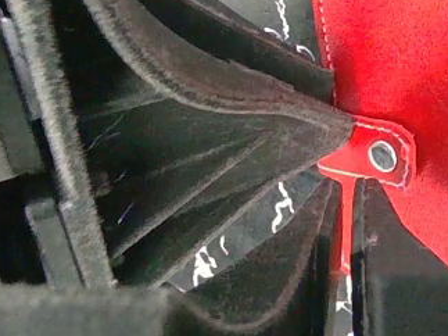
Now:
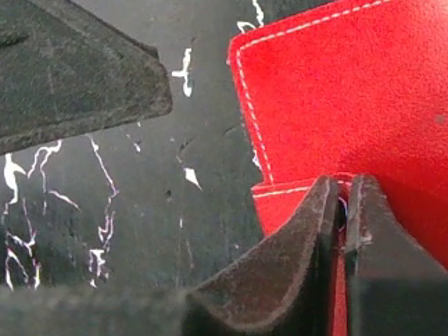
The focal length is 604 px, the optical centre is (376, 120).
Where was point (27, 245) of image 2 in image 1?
hidden
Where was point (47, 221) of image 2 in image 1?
hidden
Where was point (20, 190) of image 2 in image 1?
hidden
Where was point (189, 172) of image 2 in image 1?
hidden
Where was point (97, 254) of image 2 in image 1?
hidden
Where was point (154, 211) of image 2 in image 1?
hidden
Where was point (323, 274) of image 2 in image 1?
on the gripper
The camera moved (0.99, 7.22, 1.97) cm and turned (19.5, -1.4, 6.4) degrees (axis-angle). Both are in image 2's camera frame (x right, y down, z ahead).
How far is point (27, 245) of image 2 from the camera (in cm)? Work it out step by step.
In image 1: hidden, so can't triangulate
Depth by eye ≈ 24.7 cm
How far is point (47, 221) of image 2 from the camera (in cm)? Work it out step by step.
In image 1: hidden, so can't triangulate
Depth by eye ≈ 23.8 cm
